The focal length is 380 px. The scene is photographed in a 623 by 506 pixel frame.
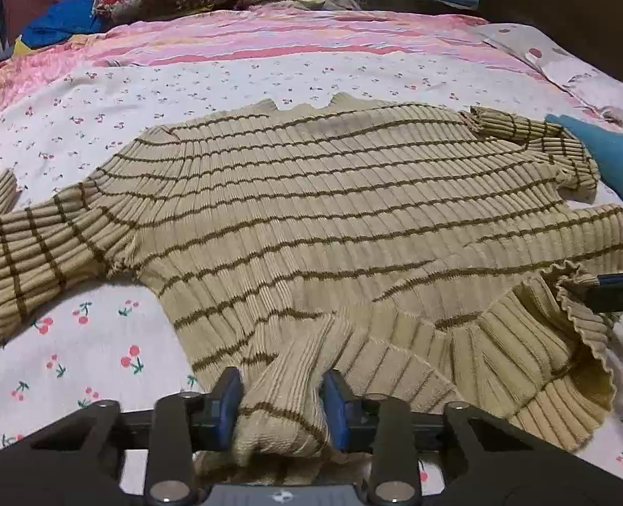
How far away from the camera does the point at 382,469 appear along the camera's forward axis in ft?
0.211

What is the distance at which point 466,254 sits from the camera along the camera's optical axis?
0.749 ft

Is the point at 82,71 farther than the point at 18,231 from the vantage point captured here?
Yes

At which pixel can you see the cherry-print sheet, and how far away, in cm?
[82,327], 19.7 cm

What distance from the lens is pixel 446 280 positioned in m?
0.210

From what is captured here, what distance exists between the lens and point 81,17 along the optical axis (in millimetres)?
1310

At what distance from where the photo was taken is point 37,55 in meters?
0.785

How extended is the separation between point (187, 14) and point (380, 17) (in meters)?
0.907

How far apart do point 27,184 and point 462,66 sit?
0.794 m

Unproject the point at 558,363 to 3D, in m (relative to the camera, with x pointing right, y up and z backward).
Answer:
(0.152, -0.062, -0.190)

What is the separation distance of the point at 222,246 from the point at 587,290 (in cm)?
24.2

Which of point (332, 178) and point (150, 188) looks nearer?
point (150, 188)

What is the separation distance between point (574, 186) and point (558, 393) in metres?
0.258

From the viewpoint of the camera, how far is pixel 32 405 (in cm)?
16.3

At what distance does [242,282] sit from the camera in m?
0.226

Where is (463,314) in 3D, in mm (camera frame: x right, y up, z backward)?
(87, -34, -204)

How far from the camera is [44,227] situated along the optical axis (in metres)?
0.217

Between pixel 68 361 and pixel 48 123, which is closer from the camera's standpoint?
pixel 68 361
